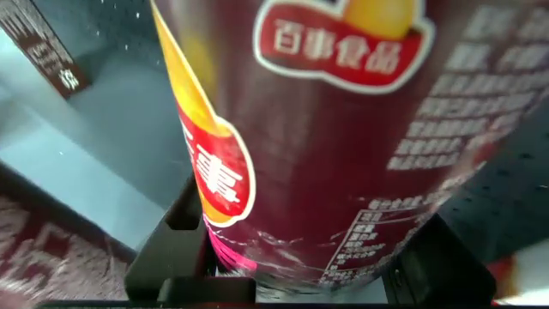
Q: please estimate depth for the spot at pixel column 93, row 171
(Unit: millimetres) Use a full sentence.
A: In camera coordinates, the spot at pixel column 93, row 171 has a depth of 348 millimeters.
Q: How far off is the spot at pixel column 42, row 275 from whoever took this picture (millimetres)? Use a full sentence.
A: The spot at pixel column 42, row 275 lies at roughly 132 millimeters from the camera.
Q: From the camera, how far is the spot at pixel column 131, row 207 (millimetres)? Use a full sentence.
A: From the viewpoint of this photo, the spot at pixel column 131, row 207 is 316 millimeters away.
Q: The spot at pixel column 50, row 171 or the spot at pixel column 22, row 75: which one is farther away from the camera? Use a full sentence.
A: Of the spot at pixel column 50, row 171 and the spot at pixel column 22, row 75, the more remote from the camera is the spot at pixel column 22, row 75.
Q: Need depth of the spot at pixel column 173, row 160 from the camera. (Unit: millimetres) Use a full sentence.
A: Along the camera's viewing axis, the spot at pixel column 173, row 160 is 353 millimeters out.
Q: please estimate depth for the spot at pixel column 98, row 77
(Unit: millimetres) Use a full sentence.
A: The z-distance from the camera to the spot at pixel column 98, row 77 is 444 millimeters.
